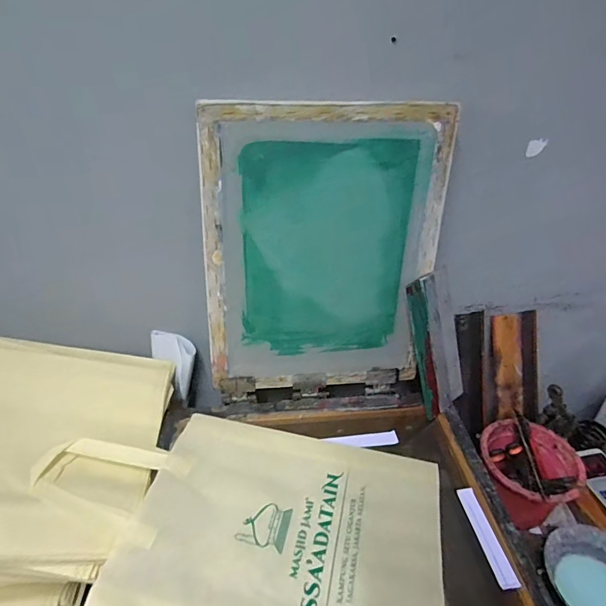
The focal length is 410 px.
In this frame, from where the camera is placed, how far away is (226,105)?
54.0 centimetres

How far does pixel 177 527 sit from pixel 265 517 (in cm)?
11.4

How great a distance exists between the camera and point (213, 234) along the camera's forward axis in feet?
1.990

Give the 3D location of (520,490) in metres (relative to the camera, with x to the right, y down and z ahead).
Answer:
(0.329, 0.283, 0.628)

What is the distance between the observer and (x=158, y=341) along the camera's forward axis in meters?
0.766

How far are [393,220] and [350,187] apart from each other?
0.085m

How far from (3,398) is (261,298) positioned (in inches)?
16.73

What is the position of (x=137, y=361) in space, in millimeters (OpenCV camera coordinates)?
(-297, 105, 743)

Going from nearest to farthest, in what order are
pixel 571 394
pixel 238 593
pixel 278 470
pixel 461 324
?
1. pixel 238 593
2. pixel 278 470
3. pixel 461 324
4. pixel 571 394

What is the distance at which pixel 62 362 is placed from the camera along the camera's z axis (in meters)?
0.700

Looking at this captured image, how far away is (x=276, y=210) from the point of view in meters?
0.606

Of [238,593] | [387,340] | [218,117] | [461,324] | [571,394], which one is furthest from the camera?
[571,394]

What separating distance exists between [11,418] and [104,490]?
19.6 centimetres

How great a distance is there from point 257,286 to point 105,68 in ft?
1.439

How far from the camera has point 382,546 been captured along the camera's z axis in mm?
528

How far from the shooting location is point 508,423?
2.405 feet

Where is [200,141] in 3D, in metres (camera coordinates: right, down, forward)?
(-0.137, -0.217, 0.557)

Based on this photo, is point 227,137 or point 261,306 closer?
point 227,137

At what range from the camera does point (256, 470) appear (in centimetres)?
61.3

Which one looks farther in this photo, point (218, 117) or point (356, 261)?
point (356, 261)

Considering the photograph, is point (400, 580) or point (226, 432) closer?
point (400, 580)

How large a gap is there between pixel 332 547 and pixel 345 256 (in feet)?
1.332

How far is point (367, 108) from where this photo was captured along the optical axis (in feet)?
1.847
